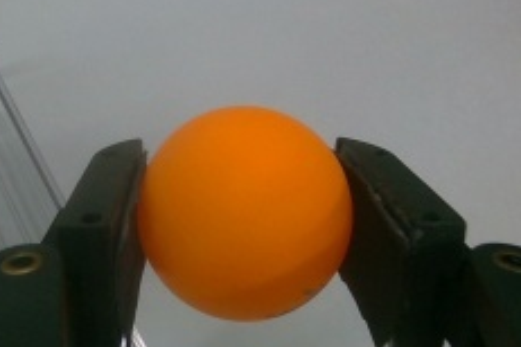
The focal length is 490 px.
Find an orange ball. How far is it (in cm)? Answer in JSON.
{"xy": [246, 194], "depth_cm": 6.8}
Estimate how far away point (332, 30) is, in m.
0.32
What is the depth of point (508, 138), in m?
0.29
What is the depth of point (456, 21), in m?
0.35
